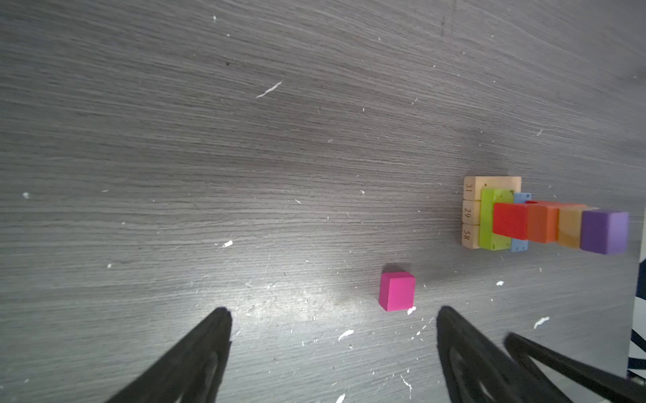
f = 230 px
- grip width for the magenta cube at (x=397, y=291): 3.4 cm
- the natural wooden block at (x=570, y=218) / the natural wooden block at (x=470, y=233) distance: 7.9 cm
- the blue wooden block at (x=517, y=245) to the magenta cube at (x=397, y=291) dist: 14.3 cm
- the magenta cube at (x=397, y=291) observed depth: 21.4 cm
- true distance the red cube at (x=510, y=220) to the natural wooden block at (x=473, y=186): 4.5 cm
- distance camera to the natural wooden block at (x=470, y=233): 24.6 cm
